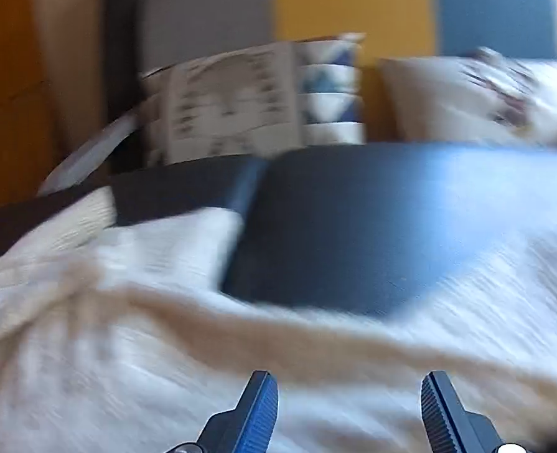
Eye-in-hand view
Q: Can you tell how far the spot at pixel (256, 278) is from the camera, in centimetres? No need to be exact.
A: Close to 27 centimetres.
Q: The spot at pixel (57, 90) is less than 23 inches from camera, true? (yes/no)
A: no
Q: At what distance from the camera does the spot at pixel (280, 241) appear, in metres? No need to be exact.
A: It's roughly 0.30 metres from the lens.
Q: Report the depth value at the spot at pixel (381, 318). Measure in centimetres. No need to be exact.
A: Roughly 21 centimetres.
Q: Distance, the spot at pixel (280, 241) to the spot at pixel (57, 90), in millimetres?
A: Just about 1345 millimetres.
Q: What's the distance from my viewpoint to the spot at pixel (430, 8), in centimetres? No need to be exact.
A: Maybe 76 centimetres.
